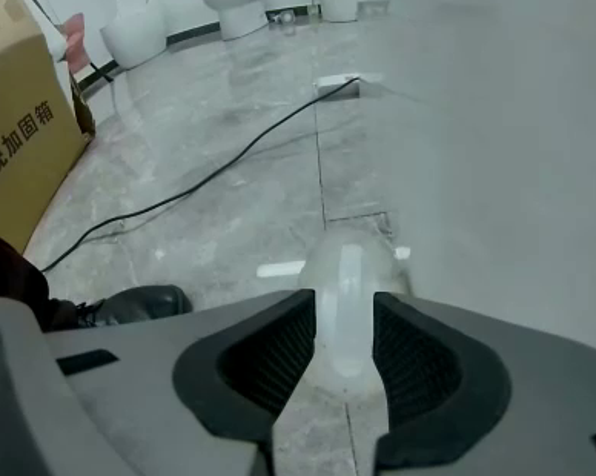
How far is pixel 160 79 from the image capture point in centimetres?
103.7

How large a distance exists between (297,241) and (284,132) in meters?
0.285

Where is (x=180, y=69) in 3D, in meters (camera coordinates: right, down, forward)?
(-0.713, -0.891, 1.063)

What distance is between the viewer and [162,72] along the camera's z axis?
44.66 inches

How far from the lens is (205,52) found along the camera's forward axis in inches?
48.01

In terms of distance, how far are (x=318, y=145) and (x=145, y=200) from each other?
1.294 ft

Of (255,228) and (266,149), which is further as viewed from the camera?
(266,149)

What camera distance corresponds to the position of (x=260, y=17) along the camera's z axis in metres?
1.463

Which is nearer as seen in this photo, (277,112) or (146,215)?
(146,215)

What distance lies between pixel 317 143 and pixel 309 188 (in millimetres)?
126

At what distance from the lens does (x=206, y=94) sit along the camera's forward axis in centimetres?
73.4

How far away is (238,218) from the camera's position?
40.0 cm

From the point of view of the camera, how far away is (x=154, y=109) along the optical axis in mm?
764

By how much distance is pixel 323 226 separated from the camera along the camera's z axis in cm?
36.2

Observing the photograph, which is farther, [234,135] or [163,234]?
[234,135]

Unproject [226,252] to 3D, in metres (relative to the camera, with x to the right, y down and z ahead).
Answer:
(-0.110, 0.024, 0.371)

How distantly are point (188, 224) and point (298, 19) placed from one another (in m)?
2.195

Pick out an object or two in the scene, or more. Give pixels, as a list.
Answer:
- bathtub wall [590,100]
- box [6,140]
